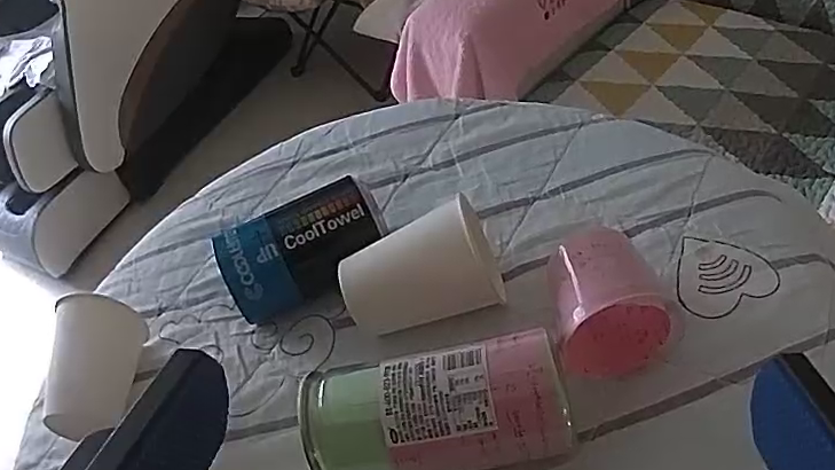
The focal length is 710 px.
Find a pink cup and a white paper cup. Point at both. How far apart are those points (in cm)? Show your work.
Pink cup: pixel (614, 313), depth ≈ 35.0 cm
White paper cup: pixel (424, 272), depth ≈ 40.5 cm
Difference in the image plane ≈ 10.1 cm
Depth difference = 40.5 - 35.0 = 5.5 cm
Distance = √(difference in the image plane² + depth difference²) = √(10.1² + 5.5²) = 11.5 cm
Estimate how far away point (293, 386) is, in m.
0.416
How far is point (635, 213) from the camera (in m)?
0.468
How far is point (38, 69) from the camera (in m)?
1.585
